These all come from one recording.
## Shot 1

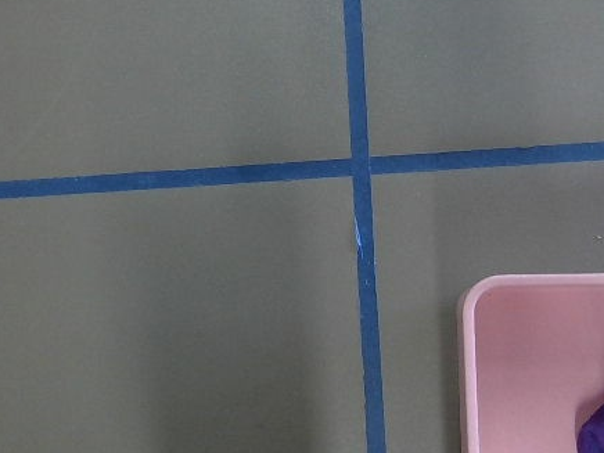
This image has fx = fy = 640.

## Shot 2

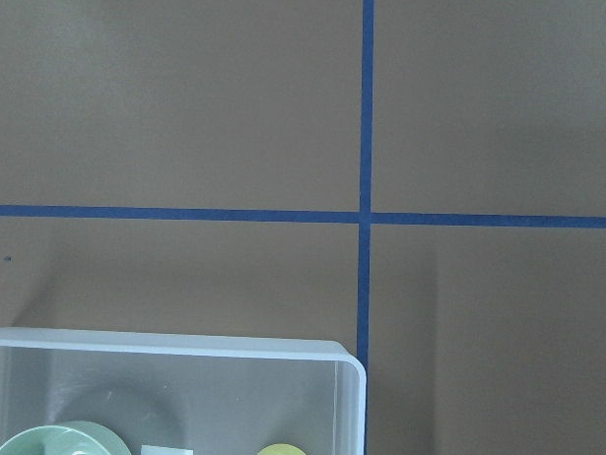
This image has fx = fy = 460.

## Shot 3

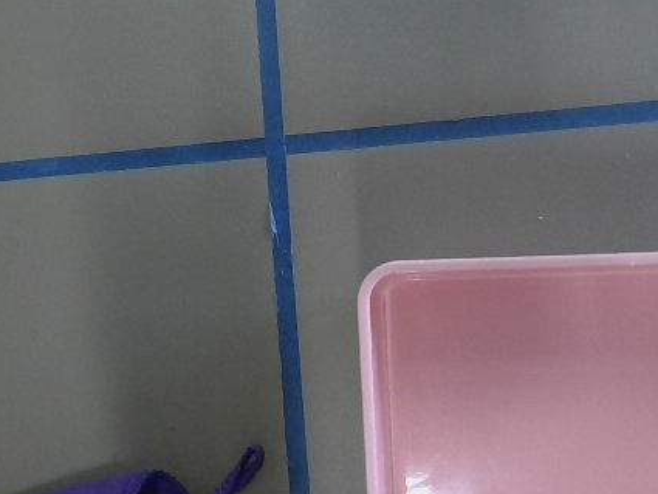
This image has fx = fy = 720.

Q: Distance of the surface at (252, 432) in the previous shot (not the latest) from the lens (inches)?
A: approximately 15.2 inches
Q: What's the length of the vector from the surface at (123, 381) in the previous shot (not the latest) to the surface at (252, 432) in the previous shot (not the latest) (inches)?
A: approximately 4.7 inches
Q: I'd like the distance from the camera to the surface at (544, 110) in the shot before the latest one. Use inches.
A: approximately 15.5 inches
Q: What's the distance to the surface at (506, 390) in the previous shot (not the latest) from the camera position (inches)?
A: approximately 14.9 inches
